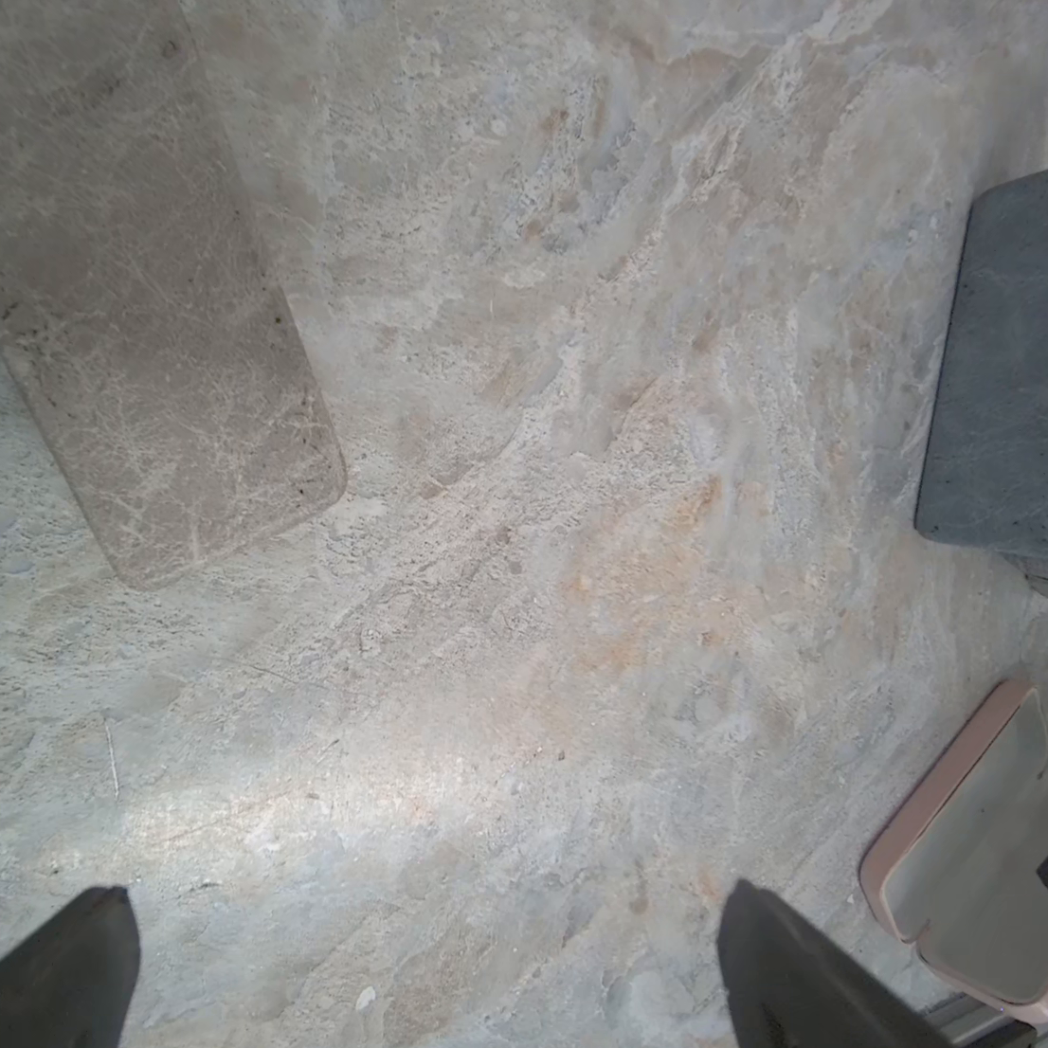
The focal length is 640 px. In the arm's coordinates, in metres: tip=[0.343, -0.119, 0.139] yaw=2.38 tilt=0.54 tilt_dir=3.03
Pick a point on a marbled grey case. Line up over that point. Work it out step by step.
Marbled grey case: at (138, 298)
Spot straight below the gripper: (270, 654)
Gap right in the picture ≈ -0.033 m
Gap up in the picture ≈ 0.096 m
Picture right, in the arm's axes = (cos(yaw), sin(yaw)) = (cos(2.38), sin(2.38)) = (-0.724, 0.690)
Picture up, in the arm's axes = (-sin(yaw), cos(yaw)) = (-0.690, -0.724)
Move = gap right · picture right + gap up · picture up = -0.033 · (-0.724, 0.690) + 0.096 · (-0.690, -0.724) = (-0.042, -0.092) m
Target = tip + move = (0.343, -0.119) + (-0.042, -0.092) = (0.301, -0.211) m
Distance to move = √((-0.042)² + (-0.092)²) = 0.101 m
Lined up before the move (within 0.02 m)? 0.101 ≥ 0.02, so no
